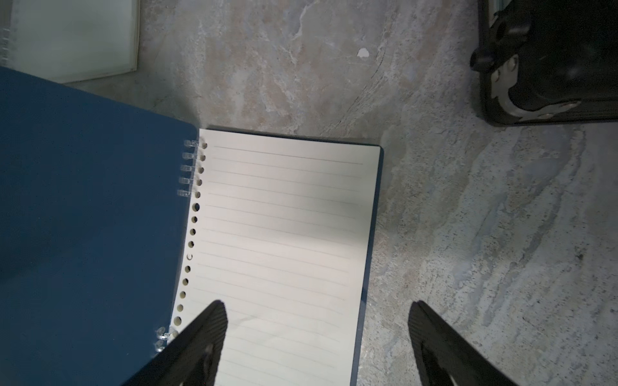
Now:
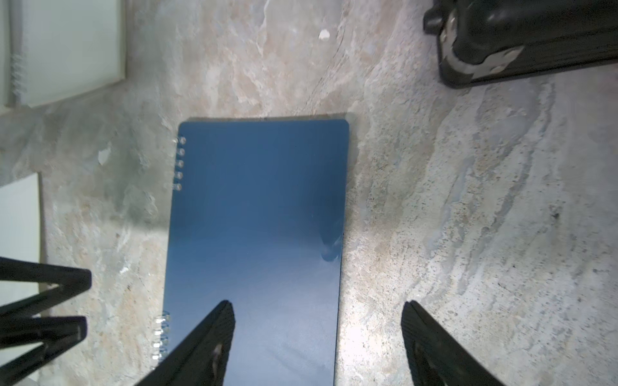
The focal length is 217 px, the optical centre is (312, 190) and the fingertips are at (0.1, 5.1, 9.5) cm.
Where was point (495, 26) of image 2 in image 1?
[568, 82]
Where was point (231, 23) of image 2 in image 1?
[262, 27]
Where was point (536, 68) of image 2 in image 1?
[576, 118]
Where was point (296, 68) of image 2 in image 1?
[331, 84]
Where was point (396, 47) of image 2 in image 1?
[436, 76]
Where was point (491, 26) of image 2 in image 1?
[563, 81]
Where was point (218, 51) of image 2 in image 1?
[247, 54]
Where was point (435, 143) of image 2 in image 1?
[470, 176]
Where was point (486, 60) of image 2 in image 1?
[542, 108]
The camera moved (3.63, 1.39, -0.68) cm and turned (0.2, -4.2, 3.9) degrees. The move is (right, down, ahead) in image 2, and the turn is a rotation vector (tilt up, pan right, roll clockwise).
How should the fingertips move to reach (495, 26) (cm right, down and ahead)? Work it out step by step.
In image 1: (568, 82)
Lens distortion: small
Without the rotation = (568, 82) rotated by (-0.2, 4.2, -3.9) degrees = (600, 53)
Disparity in x = 600 - 495 = 105 px
Pixels from centre = 600 - 312 = 288 px
Depth = (focal length × move right - pixels from centre × move ahead) / disparity = (217 × 3.63 - 288 × (-0.68)) / 105 = (787.71 - (-195.84)) / 105 = 983.55 / 105 = 9.4 cm
Right of the camera ≈ 7.9 cm
Down from the camera ≈ -6.7 cm
From the fingertips = (right, down, depth) - fingertips = (7.9, -6.7, 9.4) - (0.1, 5.1, 9.5) = (7.8, -11.8, -0.1) cm
Between the fingers? no
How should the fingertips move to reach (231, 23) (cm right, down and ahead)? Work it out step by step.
In image 1: (262, 27)
Lens distortion: small
Without the rotation = (262, 27) rotated by (-0.2, 4.2, -3.9) degrees = (268, 34)
Disparity in x = 268 - 231 = 37 px
Pixels from centre = 268 - 312 = -44 px
Depth = (focal length × move right - pixels from centre × move ahead) / disparity = (217 × 3.63 - (-44) × (-0.68)) / 37 = (787.71 - 29.92) / 37 = 757.79 / 37 = 20.5 cm
Right of the camera ≈ -7.8 cm
Down from the camera ≈ -14.7 cm
From the fingertips = (right, down, depth) - fingertips = (-7.8, -14.7, 20.5) - (0.1, 5.1, 9.5) = (-7.9, -19.8, 11.0) cm
Between the fingers? no
